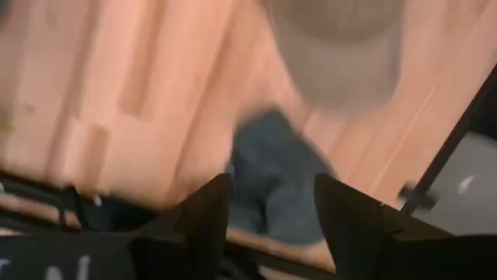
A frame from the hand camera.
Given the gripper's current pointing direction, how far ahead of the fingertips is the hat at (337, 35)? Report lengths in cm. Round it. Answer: 23
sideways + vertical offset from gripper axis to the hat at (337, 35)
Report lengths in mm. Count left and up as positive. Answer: [-95, 74]
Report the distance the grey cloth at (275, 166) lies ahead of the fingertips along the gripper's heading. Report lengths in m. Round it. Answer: 0.21
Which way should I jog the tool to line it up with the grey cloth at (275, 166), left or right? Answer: right
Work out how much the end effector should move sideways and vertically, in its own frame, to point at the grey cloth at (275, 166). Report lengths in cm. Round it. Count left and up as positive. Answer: [-2, -9]
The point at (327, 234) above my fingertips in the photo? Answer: no
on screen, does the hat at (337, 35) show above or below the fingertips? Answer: above
